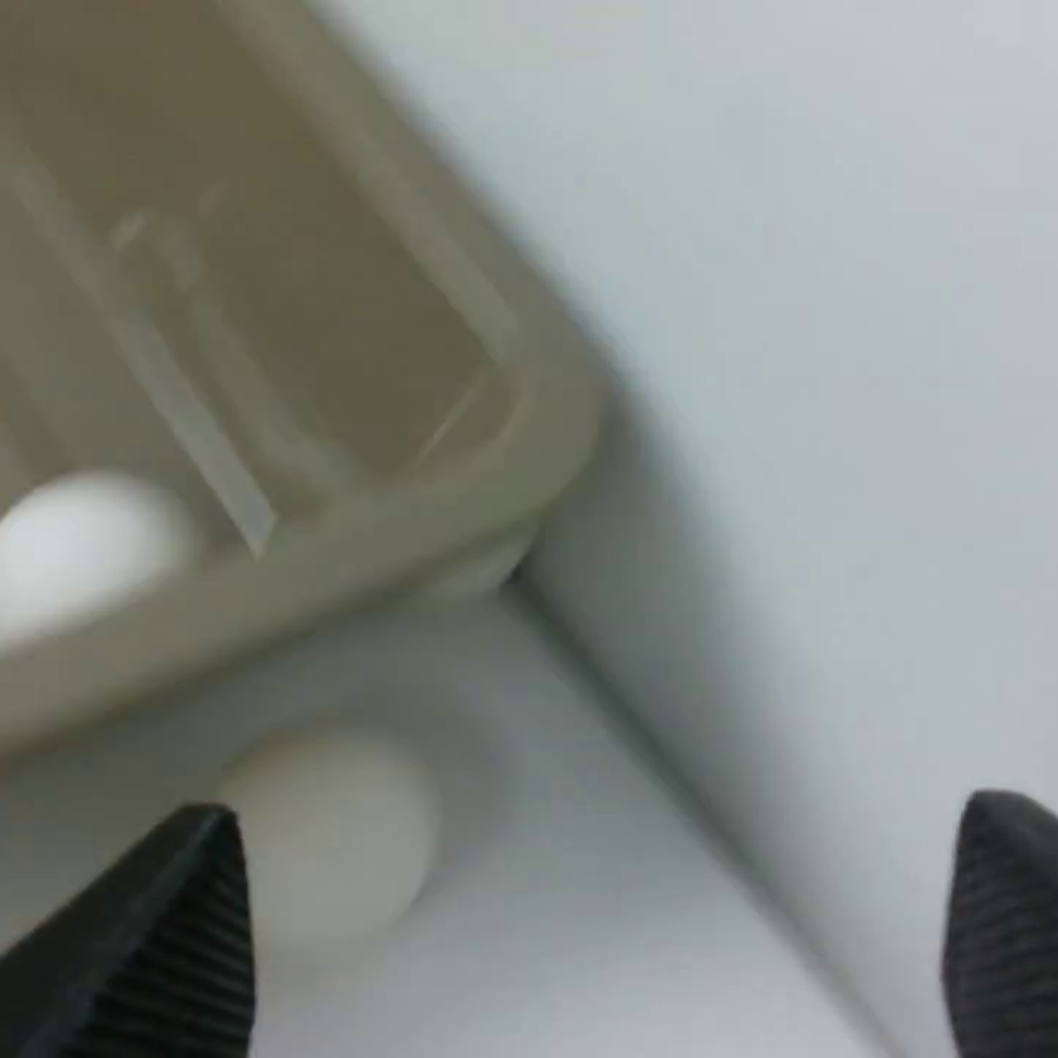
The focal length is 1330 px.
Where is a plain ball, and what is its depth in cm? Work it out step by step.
Pixel: (334, 798)
Edges: (311, 731), (366, 944)
Apparent size = √((366 − 311)² + (944 − 731)²) = 220 px
Real size ≈ 4.4 cm
Distance from the camera = focal length × real size / apparent size = 1330 × 4.4 / 220 = 26.6 cm
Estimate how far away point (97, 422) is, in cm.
29.6
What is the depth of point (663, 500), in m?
0.263
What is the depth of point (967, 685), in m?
0.224
